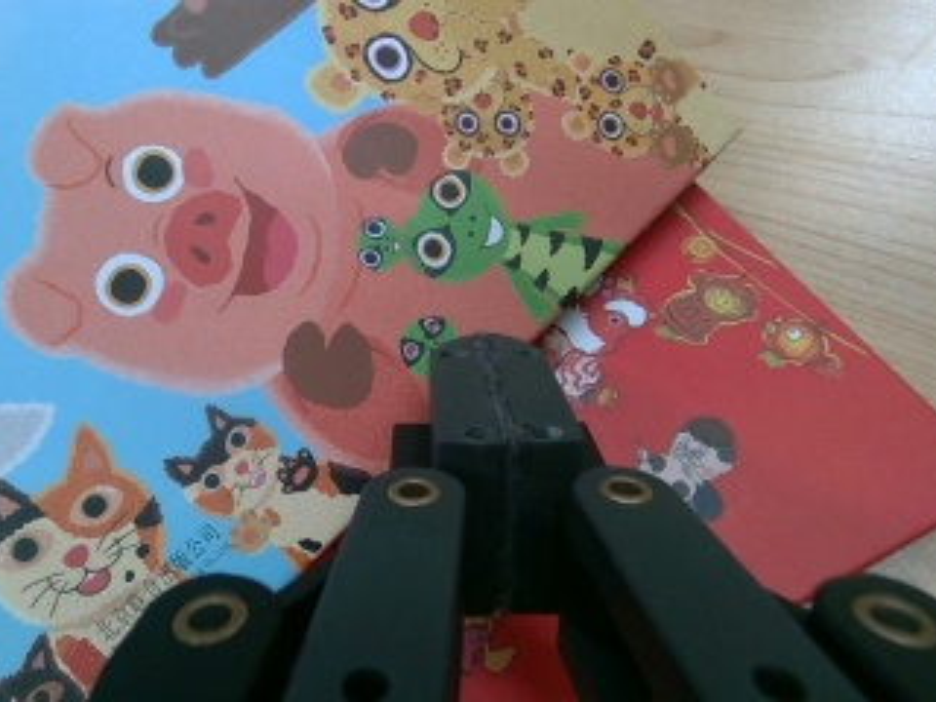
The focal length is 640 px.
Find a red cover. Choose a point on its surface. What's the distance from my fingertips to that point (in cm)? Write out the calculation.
Where the fingertips would meet: pixel (478, 387), depth ≈ 11.2 cm
Red cover: pixel (729, 387), depth ≈ 10.8 cm
Ahead = object depth − fingertip depth = 10.8 − 11.2 = -0.4 cm
Right of the fingertips ≈ 4.3 cm
Down from the fingertips ≈ 0.0 cm
Total distance = √(ahead² + right² + down²) = √((-0.4)² + 4.3² + 0.0²) = 4.3 cm
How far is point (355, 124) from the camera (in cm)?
12.0
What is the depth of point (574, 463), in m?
0.072
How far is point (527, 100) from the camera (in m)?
0.122
